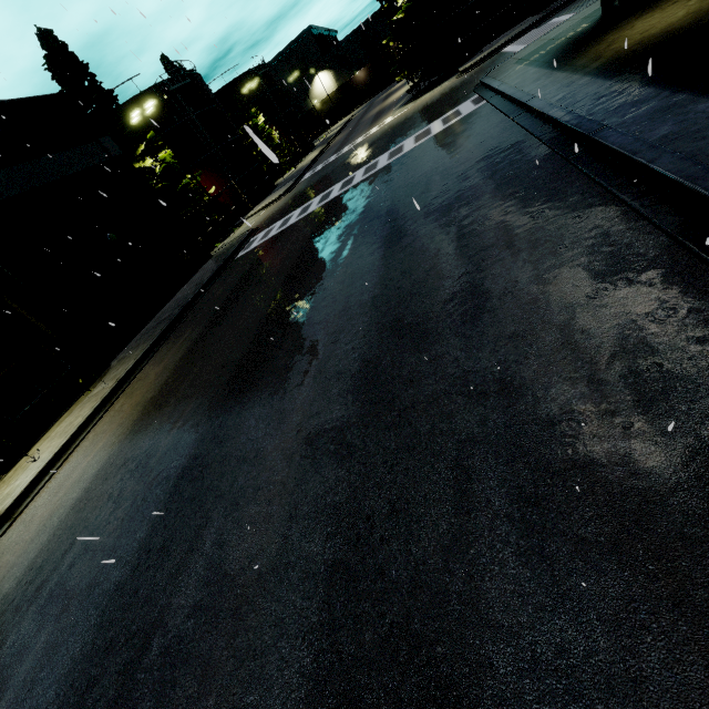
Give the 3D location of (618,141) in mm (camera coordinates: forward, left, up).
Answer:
(5793, -4318, 3485)

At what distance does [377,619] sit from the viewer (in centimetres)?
293

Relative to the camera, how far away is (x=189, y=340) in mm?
12734

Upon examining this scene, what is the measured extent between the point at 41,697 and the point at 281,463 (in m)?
3.90

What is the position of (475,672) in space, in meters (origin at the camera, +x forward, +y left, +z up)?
(2.38, -0.81, -2.13)

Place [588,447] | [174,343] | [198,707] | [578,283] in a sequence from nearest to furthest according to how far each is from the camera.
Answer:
[588,447] < [198,707] < [578,283] < [174,343]

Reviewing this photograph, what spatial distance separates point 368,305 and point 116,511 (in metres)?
6.17

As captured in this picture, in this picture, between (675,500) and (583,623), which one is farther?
(675,500)

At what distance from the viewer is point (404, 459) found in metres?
3.94

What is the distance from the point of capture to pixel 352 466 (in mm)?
4270

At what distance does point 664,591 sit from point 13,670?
782cm

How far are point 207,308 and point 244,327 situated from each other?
5519 mm

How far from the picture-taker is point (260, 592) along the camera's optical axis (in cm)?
372

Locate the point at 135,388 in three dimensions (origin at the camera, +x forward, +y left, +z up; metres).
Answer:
(12.10, 7.47, -1.15)

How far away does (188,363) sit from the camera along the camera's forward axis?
10.8m

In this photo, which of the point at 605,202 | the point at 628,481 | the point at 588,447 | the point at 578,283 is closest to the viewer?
the point at 628,481

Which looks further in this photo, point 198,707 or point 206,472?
point 206,472

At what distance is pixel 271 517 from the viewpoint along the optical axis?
4.39 m

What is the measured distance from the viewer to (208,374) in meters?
9.19

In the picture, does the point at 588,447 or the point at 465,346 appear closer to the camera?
the point at 588,447

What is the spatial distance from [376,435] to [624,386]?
2.59 metres

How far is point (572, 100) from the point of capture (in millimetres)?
8391

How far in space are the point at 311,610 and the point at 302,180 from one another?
111ft
